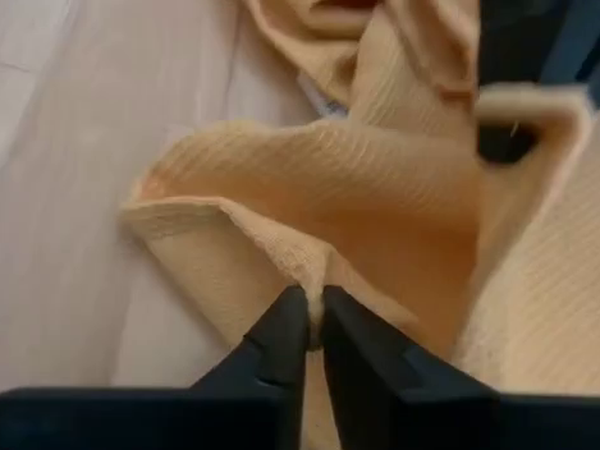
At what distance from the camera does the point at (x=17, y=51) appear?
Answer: 14.5 cm.
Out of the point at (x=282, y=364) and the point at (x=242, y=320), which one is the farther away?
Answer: The point at (x=242, y=320).
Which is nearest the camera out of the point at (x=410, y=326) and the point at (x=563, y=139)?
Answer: The point at (x=563, y=139).
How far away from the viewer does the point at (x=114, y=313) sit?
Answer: 11.9 cm.
